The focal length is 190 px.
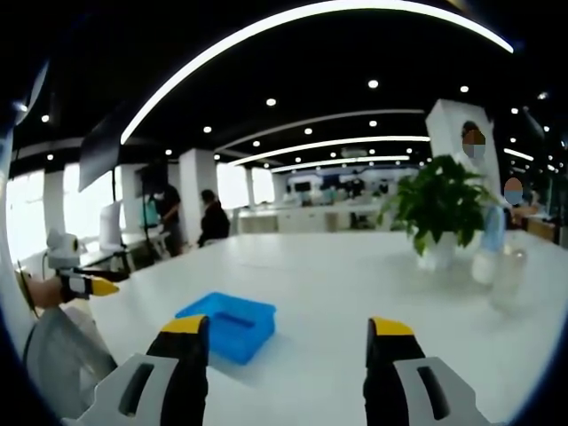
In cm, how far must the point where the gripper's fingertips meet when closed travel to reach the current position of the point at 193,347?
7.3

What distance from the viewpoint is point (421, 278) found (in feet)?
1.379

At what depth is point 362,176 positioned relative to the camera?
4.418 m

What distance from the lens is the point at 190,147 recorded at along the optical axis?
3.447 meters

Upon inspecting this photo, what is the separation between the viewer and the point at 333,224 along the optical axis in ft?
9.995

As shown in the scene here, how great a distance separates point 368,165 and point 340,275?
4.584m

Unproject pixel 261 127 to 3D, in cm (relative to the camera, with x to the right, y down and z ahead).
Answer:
(-50.2, -201.5, 342.0)

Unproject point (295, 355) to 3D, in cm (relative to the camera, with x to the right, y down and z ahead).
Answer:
(1.4, 20.8, 25.3)

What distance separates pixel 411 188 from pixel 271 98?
2834mm

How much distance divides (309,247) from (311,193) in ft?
12.568

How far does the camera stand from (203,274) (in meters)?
0.638

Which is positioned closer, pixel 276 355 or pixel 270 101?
pixel 276 355

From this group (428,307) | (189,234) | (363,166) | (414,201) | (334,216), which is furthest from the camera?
(363,166)

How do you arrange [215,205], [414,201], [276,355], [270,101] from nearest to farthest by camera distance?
[276,355], [414,201], [215,205], [270,101]

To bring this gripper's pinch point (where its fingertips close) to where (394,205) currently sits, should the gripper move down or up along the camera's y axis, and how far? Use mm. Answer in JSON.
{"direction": "up", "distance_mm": 132}

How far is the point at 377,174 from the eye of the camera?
14.117ft

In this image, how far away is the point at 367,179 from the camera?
4400mm

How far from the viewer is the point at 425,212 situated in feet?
1.252

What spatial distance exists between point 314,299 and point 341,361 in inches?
8.11

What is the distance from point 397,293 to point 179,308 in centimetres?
55.0

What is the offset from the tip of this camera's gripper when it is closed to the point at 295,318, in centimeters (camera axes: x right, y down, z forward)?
(1.5, 12.9, 23.5)

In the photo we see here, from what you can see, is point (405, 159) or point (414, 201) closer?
point (414, 201)

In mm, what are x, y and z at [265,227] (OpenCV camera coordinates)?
(-380, 18, 3507)

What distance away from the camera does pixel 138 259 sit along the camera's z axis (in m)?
2.126

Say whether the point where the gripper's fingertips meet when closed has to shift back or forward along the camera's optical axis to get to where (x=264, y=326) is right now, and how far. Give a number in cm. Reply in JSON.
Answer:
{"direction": "forward", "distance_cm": 15.3}

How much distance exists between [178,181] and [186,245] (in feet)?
5.222

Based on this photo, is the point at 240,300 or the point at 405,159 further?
the point at 405,159
